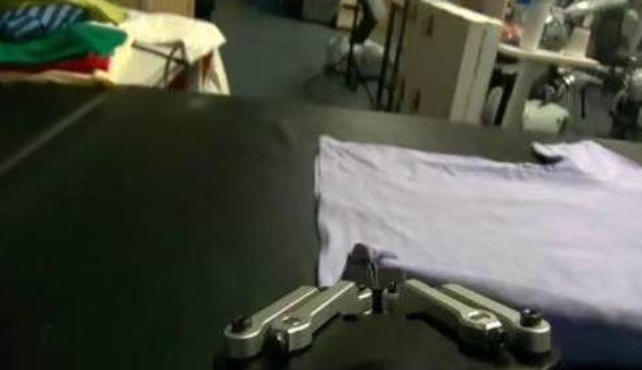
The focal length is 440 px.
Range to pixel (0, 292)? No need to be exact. The camera is 300 mm from pixel (0, 292).
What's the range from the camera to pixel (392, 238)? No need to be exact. About 391 mm.
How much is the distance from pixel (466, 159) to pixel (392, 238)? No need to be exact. Just about 227 mm.
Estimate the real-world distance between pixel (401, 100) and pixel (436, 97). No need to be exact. 445 mm or so.
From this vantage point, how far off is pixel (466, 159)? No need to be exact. I'd say 560 mm.
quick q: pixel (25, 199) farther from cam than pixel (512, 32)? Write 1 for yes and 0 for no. 0
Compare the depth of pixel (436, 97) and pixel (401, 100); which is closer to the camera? I'd say pixel (436, 97).
